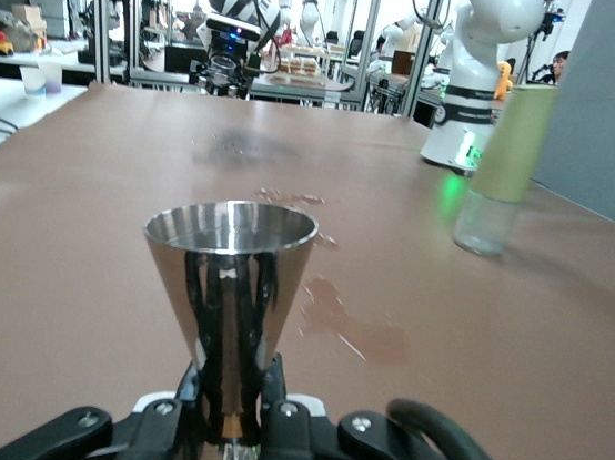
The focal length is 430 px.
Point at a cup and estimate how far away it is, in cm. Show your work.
Pixel: (33, 78)
Edges: (32, 68), (32, 96)
Size in the image = 96 - 68 = 28 px
Real size ≈ 8.1 cm
Depth = focal length * real size / size in the image = 430 * 8.1 / 28 = 124.4 cm
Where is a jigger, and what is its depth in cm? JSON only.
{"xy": [229, 257], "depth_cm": 9.4}
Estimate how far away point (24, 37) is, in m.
2.180
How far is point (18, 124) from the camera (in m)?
0.977
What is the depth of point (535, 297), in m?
0.527
